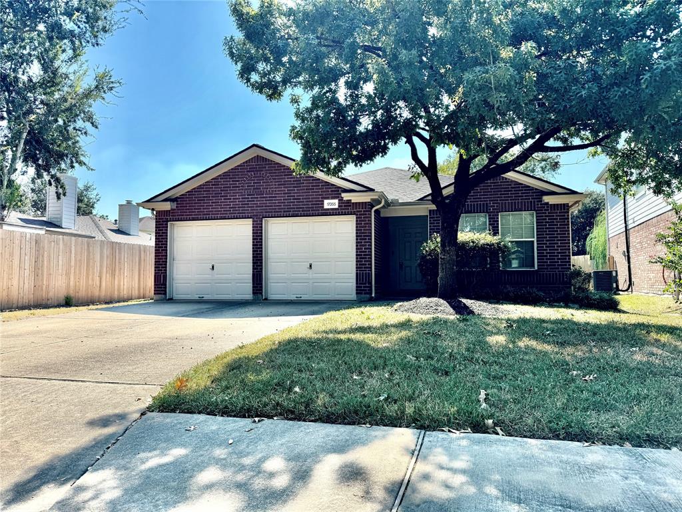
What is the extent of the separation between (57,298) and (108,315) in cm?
380

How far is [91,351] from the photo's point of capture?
220 inches

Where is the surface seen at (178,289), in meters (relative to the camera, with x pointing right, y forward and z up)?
(-4.99, 13.55, -1.03)

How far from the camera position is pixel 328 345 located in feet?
17.1

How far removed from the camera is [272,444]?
279 centimetres

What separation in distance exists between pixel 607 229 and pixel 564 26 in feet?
56.7

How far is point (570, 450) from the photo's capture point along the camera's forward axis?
2.59m

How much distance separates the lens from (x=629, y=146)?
9.09m

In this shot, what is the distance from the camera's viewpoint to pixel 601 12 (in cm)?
701

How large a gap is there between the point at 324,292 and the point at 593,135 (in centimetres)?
756

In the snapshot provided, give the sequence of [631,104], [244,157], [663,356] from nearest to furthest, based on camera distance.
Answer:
1. [663,356]
2. [631,104]
3. [244,157]

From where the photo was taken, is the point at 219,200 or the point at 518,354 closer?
the point at 518,354

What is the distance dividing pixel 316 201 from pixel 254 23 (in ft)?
16.8

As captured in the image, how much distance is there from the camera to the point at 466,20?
705 centimetres

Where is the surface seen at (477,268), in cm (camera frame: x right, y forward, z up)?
(368, 1195, -33)

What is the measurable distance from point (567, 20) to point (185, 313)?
9.27 metres

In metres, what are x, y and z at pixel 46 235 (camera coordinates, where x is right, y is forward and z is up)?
(-7.91, 11.87, 0.55)

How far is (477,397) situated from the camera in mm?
3338

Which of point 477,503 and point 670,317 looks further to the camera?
point 670,317

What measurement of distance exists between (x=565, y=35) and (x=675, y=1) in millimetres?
1597

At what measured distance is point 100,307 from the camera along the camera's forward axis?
12.2m

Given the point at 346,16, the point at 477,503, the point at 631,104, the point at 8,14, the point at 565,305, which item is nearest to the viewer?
the point at 477,503
